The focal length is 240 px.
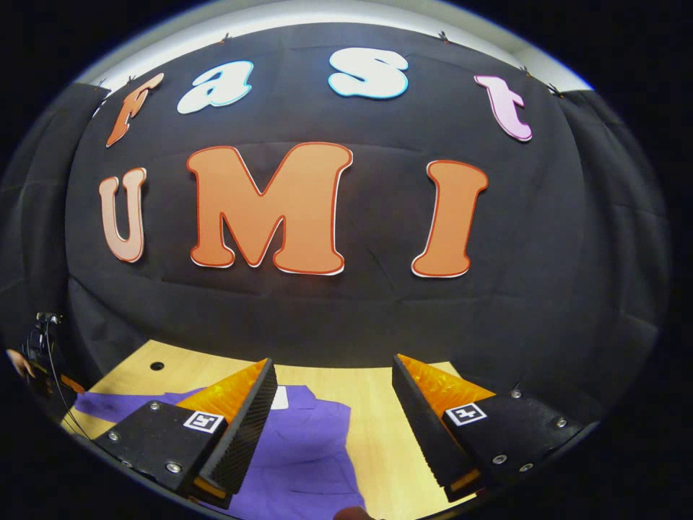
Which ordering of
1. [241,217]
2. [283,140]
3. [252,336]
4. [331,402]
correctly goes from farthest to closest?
[252,336] > [331,402] > [241,217] > [283,140]

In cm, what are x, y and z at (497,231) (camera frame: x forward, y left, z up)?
(50.0, -39.0, 8.5)

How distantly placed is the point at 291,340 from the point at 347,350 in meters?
0.161

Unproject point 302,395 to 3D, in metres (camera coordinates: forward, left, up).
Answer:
(0.501, 0.106, -0.399)

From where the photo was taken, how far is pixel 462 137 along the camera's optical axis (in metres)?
0.411

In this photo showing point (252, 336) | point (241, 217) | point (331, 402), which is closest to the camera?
point (241, 217)

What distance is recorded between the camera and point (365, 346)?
610mm

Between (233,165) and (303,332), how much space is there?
1.603ft

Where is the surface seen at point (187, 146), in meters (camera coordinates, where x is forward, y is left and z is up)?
(0.378, 0.355, 0.303)

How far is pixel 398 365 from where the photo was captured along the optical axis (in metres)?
0.129

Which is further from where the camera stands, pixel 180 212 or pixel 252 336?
pixel 252 336

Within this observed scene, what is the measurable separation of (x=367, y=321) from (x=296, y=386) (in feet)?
0.939

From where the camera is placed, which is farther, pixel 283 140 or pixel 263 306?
pixel 263 306

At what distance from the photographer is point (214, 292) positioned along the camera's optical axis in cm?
50.8

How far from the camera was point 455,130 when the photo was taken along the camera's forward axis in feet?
1.327

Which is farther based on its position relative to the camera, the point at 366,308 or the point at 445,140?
the point at 366,308

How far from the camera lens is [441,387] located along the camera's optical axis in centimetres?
9.6

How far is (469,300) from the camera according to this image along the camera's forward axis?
22.49 inches

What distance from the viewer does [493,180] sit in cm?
45.0

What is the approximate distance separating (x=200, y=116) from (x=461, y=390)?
662 mm

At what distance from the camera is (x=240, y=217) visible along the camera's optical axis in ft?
1.437

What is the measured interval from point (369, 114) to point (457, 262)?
16.81 inches

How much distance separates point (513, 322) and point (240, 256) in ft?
2.810
